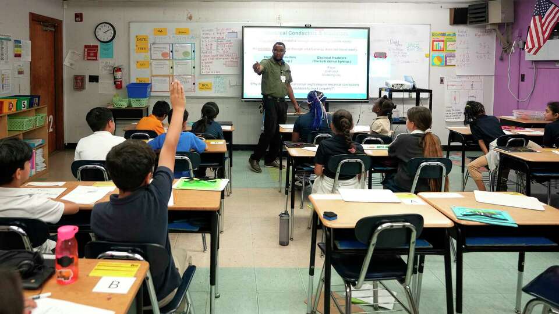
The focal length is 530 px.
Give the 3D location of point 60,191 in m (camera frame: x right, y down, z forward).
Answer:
(-1.33, 0.21, 3.21)

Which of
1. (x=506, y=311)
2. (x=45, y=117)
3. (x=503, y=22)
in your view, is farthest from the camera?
(x=503, y=22)

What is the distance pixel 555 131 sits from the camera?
580 cm

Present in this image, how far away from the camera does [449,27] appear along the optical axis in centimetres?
912

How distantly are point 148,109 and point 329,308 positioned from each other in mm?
6948

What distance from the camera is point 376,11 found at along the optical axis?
8969 mm

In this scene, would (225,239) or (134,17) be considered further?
(134,17)

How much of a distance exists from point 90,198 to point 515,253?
3391 millimetres

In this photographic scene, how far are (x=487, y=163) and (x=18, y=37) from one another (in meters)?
6.10

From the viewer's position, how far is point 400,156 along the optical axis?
14.2 feet

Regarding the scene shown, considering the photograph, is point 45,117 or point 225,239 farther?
point 45,117

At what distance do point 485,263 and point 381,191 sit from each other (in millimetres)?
1481

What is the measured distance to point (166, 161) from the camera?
242 centimetres

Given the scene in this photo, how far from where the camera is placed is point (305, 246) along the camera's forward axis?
4426 mm

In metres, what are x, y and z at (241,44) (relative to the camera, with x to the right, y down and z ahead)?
(-0.64, -1.88, 8.80)

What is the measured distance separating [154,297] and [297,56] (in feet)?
23.7

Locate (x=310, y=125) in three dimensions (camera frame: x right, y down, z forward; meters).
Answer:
(0.36, -0.37, 6.09)

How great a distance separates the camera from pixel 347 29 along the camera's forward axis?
8875mm

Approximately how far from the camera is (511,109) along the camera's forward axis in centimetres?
895

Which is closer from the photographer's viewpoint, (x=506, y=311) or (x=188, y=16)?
(x=506, y=311)

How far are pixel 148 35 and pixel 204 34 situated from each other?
3.07 feet

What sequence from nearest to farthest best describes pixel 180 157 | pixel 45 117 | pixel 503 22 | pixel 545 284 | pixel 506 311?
pixel 545 284
pixel 506 311
pixel 180 157
pixel 45 117
pixel 503 22

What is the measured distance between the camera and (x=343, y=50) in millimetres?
8906
